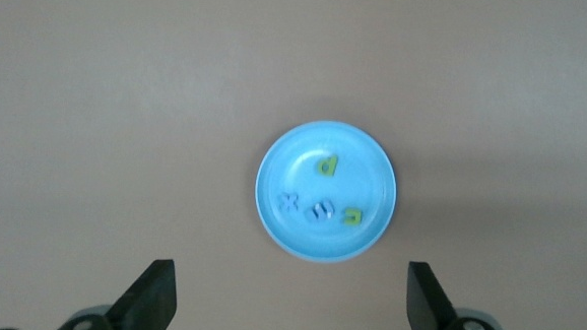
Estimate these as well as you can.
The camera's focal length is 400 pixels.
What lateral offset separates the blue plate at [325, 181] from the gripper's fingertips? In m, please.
0.023 meters to the right.
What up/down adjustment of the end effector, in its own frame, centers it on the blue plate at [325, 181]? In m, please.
0.041 meters down.
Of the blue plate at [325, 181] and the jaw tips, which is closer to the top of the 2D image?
The blue plate at [325, 181].
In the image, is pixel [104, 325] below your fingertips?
Yes.
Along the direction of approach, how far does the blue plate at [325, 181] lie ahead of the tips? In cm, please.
41.2 centimeters.
